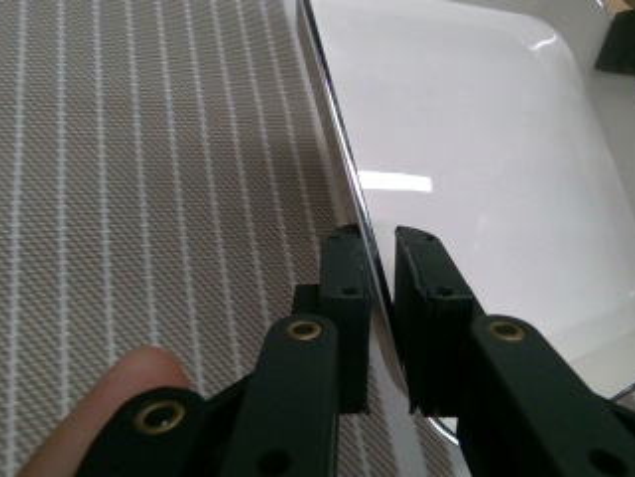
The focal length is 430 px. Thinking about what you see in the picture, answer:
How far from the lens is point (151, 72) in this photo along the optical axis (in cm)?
18.3

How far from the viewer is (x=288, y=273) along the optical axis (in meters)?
0.168

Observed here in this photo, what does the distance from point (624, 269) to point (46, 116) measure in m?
0.228

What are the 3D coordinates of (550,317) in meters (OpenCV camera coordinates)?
(0.080, 0.027, 0.144)

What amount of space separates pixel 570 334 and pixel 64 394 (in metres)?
0.162

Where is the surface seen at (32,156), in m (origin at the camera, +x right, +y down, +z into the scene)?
(-0.098, -0.029, 0.153)

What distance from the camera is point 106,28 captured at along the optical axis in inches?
7.24

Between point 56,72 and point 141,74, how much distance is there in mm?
30

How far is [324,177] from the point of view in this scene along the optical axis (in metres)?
0.191

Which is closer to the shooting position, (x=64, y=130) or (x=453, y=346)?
(x=453, y=346)

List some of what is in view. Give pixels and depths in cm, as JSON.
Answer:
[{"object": "tray", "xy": [514, 179], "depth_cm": 16.3}]

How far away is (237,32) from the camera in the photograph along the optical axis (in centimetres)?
20.8

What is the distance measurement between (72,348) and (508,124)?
176 millimetres

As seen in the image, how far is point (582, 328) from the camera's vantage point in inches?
5.80

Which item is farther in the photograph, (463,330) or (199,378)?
(199,378)

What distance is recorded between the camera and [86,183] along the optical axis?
156mm

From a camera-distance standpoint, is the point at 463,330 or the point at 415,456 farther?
the point at 415,456

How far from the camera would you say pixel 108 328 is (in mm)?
140
